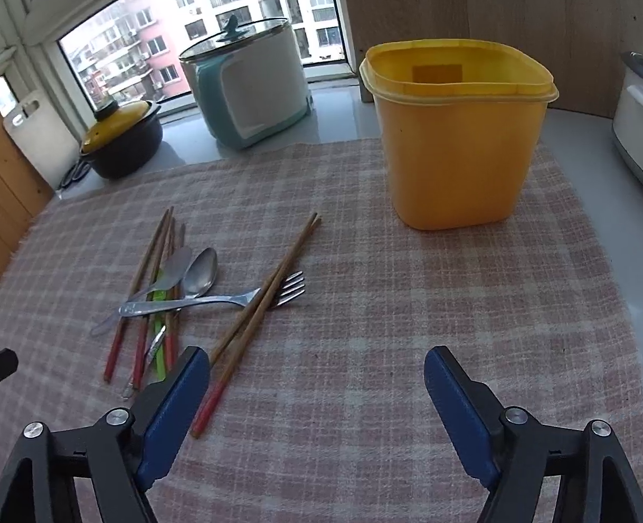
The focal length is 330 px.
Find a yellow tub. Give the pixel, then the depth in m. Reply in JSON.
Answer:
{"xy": [456, 139], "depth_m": 0.193}

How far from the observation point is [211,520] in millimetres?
163

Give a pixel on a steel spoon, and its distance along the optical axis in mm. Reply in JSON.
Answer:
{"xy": [201, 273], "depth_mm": 292}

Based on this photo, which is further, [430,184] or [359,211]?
[359,211]

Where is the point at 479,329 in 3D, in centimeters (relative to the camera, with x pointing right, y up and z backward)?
(11.7, -5.0, -21.6)

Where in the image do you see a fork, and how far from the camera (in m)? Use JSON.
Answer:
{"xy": [239, 300], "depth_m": 0.269}

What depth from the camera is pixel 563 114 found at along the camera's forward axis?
1.232 ft

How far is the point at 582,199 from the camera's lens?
0.261 meters

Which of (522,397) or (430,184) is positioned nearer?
(522,397)

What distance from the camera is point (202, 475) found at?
18.5cm

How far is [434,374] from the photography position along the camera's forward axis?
100 mm

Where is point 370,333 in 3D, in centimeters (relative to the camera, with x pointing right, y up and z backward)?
(3.6, -5.3, -23.3)

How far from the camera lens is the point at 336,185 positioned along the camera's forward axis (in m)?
0.341

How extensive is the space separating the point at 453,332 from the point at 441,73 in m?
0.227

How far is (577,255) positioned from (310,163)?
0.308 m

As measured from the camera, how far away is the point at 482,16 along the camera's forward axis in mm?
322

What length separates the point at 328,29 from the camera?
488mm

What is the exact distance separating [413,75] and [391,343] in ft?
0.762

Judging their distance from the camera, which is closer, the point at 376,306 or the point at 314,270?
the point at 376,306

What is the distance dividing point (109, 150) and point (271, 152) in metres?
0.282
